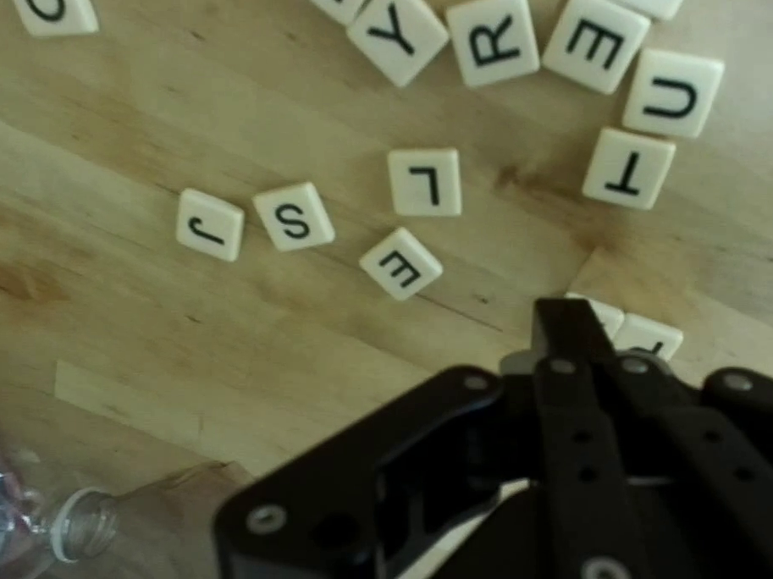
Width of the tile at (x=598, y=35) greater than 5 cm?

No

